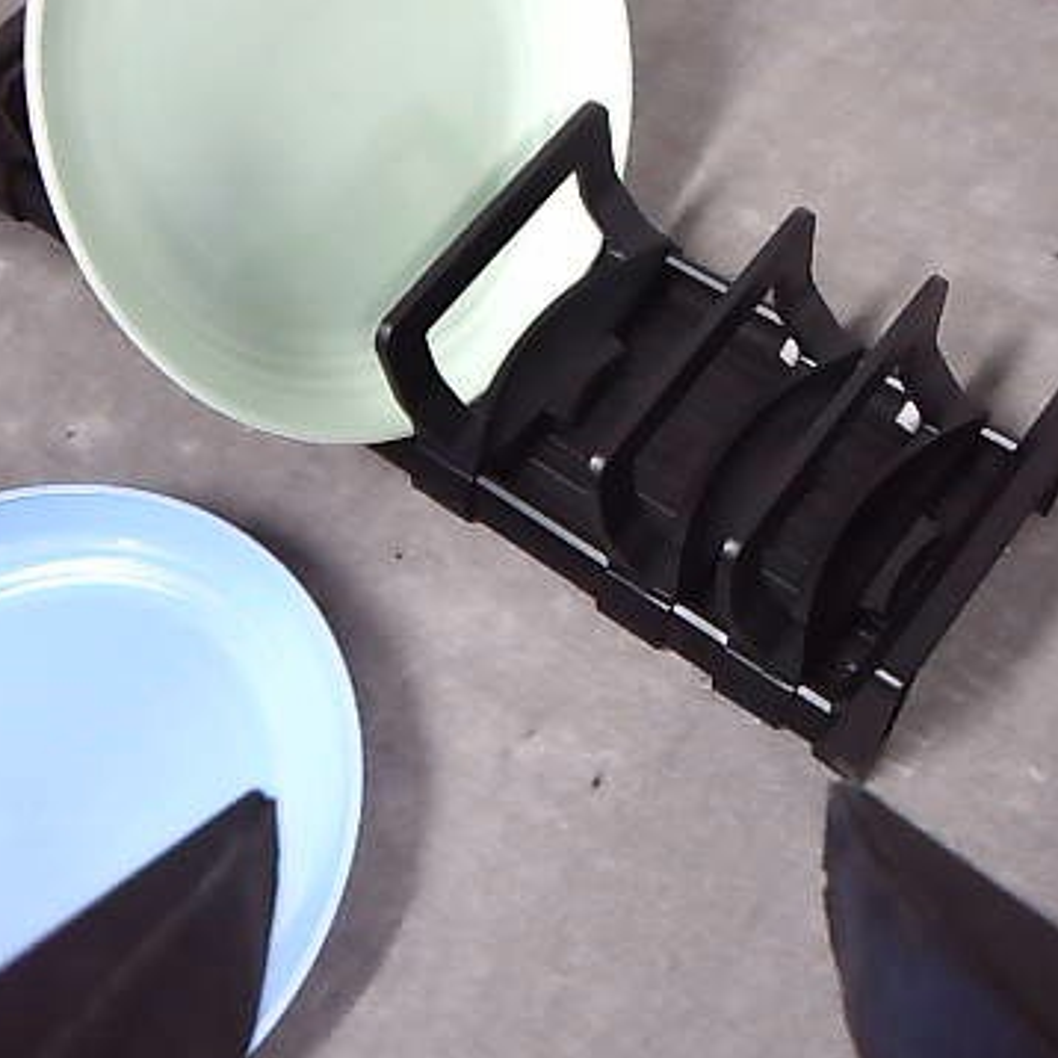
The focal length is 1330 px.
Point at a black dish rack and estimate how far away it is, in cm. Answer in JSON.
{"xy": [778, 495], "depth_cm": 33.5}
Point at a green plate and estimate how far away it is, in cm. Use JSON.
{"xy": [314, 22], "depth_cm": 39.1}
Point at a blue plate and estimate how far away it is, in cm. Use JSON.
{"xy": [36, 681], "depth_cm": 40.1}
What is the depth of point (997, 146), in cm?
47.7
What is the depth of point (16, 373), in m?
0.47
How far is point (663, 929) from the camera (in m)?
0.37
